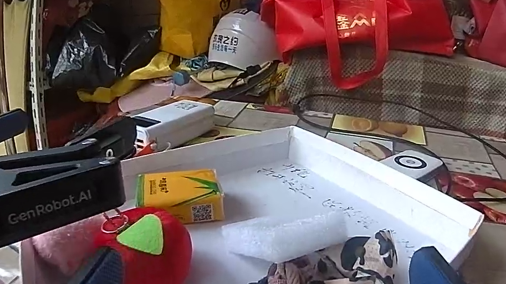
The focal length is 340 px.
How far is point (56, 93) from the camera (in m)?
0.939
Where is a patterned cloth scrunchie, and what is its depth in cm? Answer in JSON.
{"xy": [358, 266], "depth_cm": 18.8}
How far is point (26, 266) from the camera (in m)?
0.167
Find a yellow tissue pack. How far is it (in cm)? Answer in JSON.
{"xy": [182, 195], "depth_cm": 27.2}
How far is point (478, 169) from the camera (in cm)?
41.3
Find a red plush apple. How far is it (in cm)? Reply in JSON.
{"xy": [153, 262], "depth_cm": 18.4}
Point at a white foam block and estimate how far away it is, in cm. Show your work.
Pixel: (287, 233)
Opposite edges: (285, 220), (288, 261)
Apparent size = √((288 - 285)² + (261 - 220)²) = 41 px
True size ≈ 2.4 cm
Depth = focal length × true size / apparent size = 340 × 2.4 / 41 = 19.9 cm
